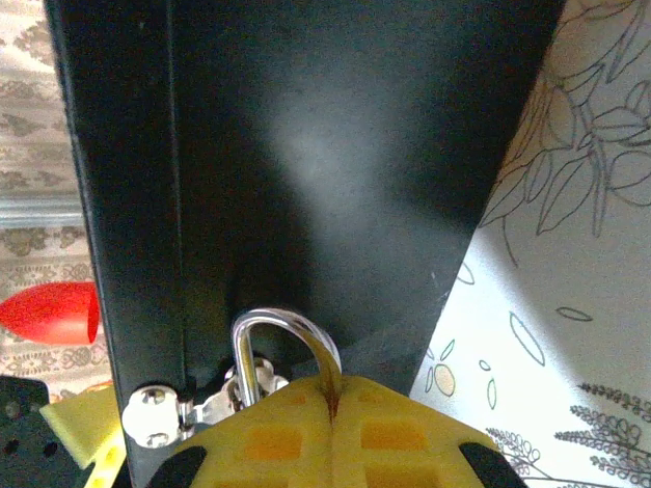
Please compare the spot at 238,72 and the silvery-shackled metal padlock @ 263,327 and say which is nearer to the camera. The spot at 238,72
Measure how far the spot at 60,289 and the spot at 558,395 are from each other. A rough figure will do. About 569 millimeters
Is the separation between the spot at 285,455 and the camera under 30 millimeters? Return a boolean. False
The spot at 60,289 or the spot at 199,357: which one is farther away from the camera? The spot at 60,289
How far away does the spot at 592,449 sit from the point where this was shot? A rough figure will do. About 77 millimeters
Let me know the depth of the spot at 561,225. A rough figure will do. About 81 millimeters
